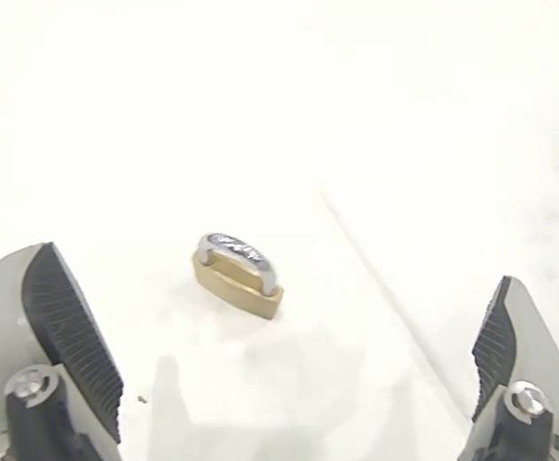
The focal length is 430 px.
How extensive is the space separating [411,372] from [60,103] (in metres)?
0.260

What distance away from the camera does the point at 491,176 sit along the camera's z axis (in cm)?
26.9

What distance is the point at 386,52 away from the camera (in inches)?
12.25

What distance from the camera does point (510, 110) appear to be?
295 millimetres

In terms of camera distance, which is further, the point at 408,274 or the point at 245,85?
the point at 245,85

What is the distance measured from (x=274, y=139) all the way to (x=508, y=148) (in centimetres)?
15.7

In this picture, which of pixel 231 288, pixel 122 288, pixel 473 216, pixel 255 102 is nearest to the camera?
pixel 231 288

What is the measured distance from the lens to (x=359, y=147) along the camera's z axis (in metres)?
0.272

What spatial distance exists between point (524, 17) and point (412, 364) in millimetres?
306

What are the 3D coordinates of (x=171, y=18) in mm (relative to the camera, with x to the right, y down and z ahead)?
(-76, -150, 307)

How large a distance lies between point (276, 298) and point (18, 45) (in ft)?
0.806

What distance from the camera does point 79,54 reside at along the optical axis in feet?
0.938

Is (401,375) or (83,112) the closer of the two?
(401,375)

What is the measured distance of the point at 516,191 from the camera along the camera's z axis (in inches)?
10.44

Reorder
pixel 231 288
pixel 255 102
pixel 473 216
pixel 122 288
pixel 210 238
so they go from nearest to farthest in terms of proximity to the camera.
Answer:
pixel 210 238 → pixel 231 288 → pixel 122 288 → pixel 473 216 → pixel 255 102

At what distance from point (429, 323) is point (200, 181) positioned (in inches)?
6.05

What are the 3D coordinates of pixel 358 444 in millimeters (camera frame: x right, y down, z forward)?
(38, 104, 197)

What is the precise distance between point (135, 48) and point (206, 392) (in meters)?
0.229

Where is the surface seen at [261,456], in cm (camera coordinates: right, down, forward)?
(-0.8, 10.6, 19.2)

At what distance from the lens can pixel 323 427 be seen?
199 mm

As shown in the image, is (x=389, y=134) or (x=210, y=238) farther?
(x=389, y=134)

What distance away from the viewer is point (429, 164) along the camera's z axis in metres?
0.270

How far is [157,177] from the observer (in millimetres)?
251
